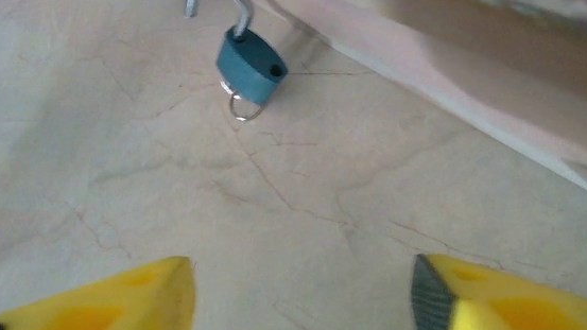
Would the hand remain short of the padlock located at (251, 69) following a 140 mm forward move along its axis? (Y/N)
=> N
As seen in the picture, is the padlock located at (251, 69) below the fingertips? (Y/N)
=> N.
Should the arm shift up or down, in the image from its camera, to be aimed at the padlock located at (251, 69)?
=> It has to go up to point at the padlock located at (251, 69).
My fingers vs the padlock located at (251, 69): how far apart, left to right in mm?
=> 17 mm to the left, approximately.
